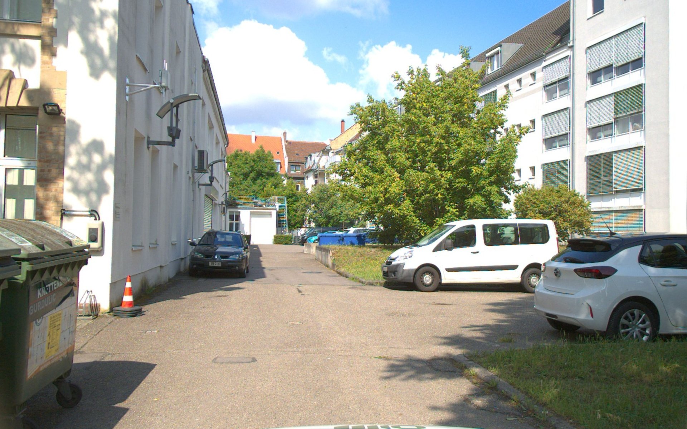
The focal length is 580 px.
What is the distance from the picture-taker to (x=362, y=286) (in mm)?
16136

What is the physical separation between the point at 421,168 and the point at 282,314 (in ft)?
56.8

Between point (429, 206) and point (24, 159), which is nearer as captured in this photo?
point (24, 159)

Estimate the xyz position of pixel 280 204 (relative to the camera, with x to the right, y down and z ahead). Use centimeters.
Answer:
(-918, -84, 7759)

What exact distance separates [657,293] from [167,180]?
11979 mm

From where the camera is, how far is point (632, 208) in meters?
30.4

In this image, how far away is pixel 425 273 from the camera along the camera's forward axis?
1571cm

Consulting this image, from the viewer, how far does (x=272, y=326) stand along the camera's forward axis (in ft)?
28.0

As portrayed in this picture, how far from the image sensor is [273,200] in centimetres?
7747

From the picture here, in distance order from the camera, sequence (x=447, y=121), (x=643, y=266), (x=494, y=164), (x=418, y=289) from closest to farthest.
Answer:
(x=643, y=266) → (x=418, y=289) → (x=494, y=164) → (x=447, y=121)

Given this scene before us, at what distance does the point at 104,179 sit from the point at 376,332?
556 cm

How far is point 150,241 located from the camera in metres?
13.0

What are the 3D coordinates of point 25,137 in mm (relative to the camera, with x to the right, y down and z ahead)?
(-6020, -1309, 10739)

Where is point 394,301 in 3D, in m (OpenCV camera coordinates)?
(0.97, 1.83, 12.31)

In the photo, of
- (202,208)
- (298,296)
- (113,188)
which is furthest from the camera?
(202,208)

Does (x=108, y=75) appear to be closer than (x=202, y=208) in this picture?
Yes

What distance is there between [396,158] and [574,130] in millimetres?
15726

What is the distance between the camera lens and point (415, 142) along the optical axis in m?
24.0

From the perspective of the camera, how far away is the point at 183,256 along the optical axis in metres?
18.8

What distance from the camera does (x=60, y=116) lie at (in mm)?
10247

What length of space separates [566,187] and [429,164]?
54.5ft

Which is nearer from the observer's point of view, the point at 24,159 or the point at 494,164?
the point at 24,159

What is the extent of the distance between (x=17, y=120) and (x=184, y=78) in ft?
31.5
